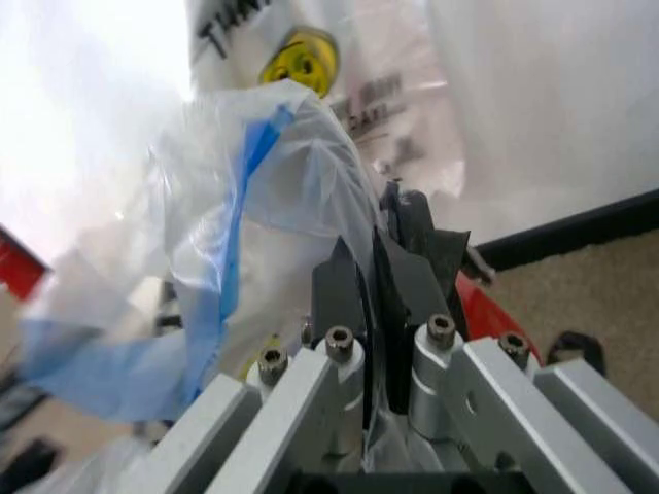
Query: the spot at (609, 174) further than 90 centimeters from cam
Result: No
Query: is the spot at (356, 116) closer than 90 centimeters to the camera
Result: Yes
Query: camera to the spot at (333, 96) distance pls
In centimeters, please. Round it. Leave out the unit.
Result: 40
Query: Tell me how far into the scene the spot at (650, 323) sits, measured from the camera. In centimeters, please. Round it. Leave out the unit.
Result: 40
Query: Could you estimate how far the spot at (595, 360) is from the camera? In centimeters, please. Round it. Leave out the unit.
Result: 41
